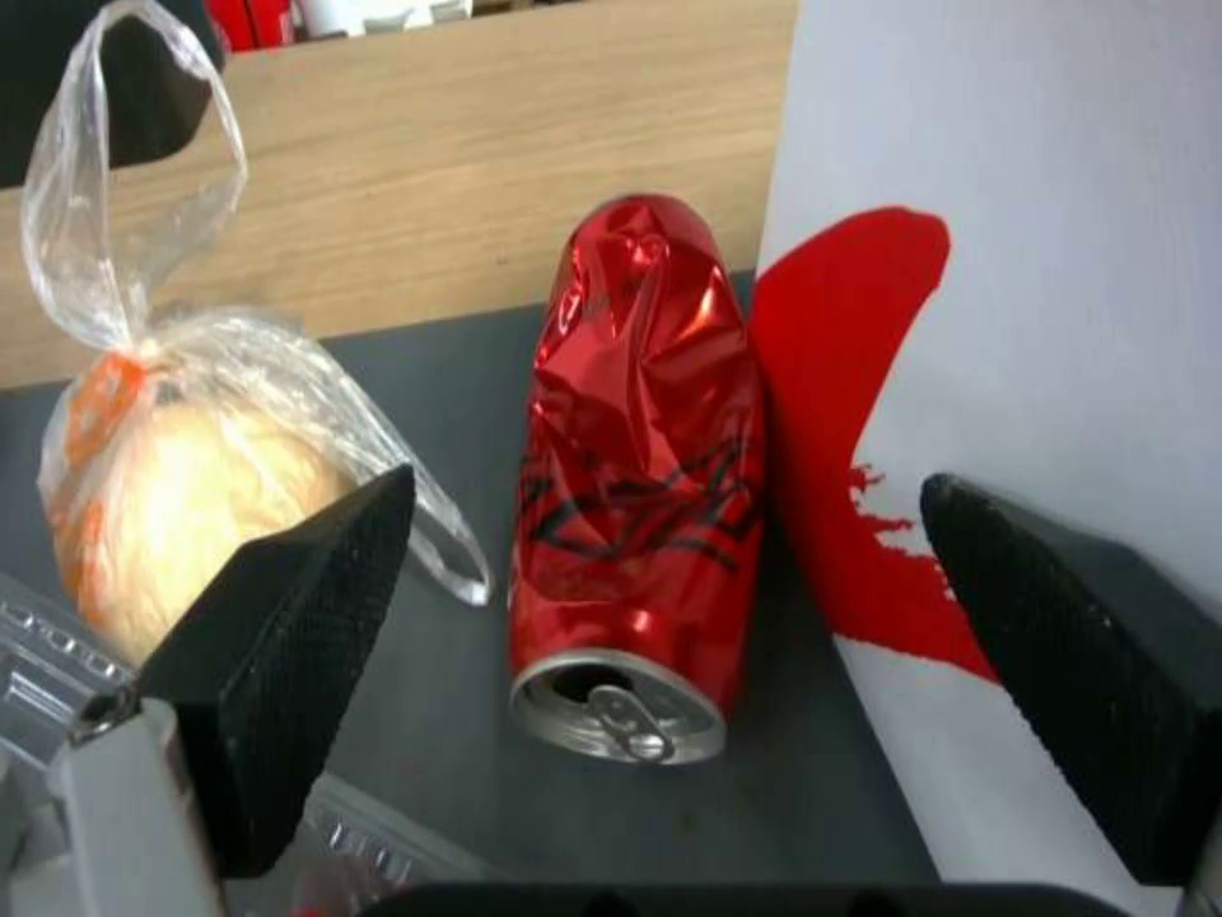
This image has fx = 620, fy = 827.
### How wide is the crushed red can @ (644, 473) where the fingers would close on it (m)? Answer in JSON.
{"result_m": 0.069}

